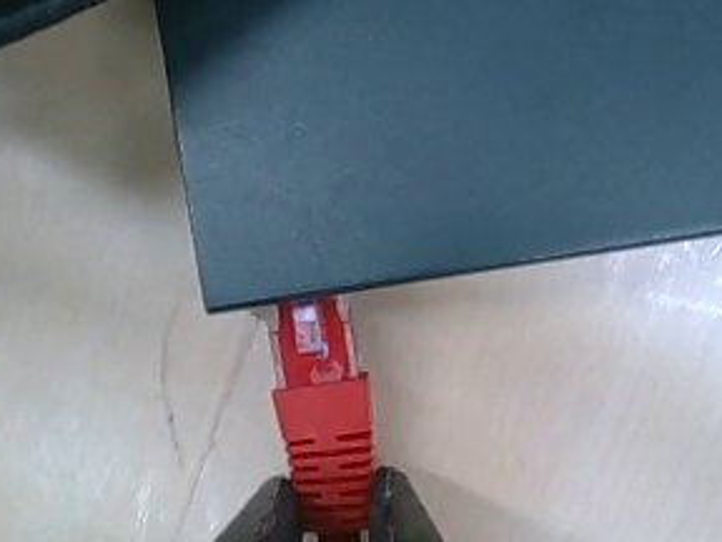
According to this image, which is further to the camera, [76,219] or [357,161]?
[76,219]

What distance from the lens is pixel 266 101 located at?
13.1cm

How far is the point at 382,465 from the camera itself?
0.514ft

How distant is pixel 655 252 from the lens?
154 millimetres

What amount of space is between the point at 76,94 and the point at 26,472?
6.2 cm

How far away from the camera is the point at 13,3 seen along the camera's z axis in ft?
0.34

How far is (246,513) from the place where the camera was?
0.12 m

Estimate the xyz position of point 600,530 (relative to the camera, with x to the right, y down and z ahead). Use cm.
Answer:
(3.8, 4.1, 15.4)

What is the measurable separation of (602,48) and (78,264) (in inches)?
3.41

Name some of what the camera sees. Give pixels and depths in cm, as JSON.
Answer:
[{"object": "switch", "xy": [698, 36], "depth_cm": 12.5}, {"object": "red plug", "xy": [322, 400], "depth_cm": 13.7}]

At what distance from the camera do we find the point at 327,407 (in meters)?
0.14

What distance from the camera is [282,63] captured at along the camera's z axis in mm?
131

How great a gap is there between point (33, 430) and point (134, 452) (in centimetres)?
1.7

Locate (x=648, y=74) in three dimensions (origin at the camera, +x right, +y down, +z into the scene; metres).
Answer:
(0.036, -0.024, 0.126)

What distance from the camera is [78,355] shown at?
160 mm

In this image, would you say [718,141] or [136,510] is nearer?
[718,141]

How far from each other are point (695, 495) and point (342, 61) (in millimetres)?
86
